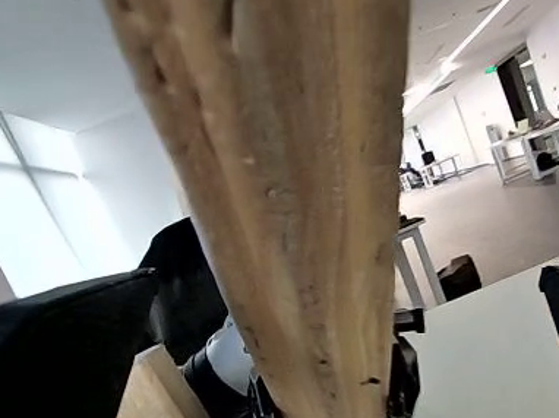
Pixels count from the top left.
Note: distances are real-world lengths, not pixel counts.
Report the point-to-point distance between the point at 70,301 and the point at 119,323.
I get 0.013m.
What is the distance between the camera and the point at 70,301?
About 0.074m.
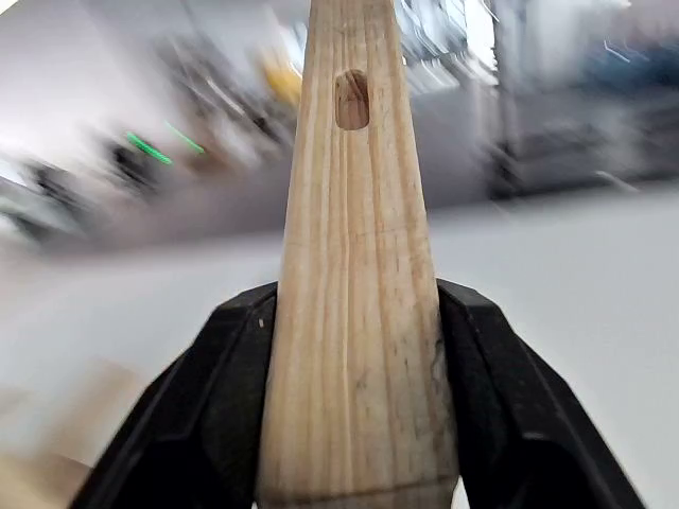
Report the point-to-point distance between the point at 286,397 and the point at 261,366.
I get 0.009m.
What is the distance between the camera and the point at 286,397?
About 0.075m.
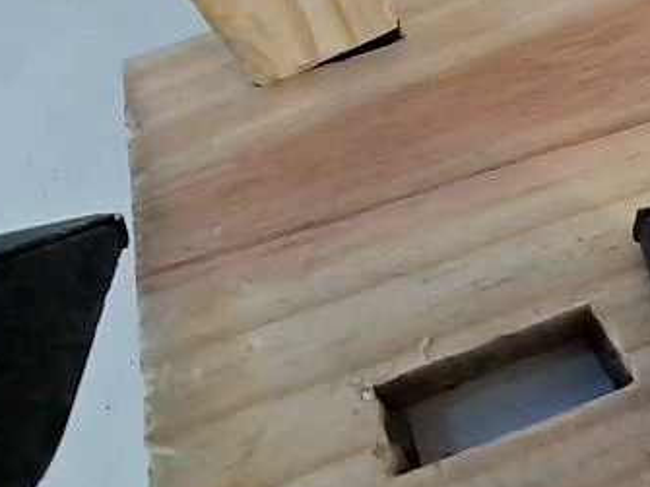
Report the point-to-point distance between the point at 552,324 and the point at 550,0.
I get 0.083m.
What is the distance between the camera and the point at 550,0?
About 0.136m.
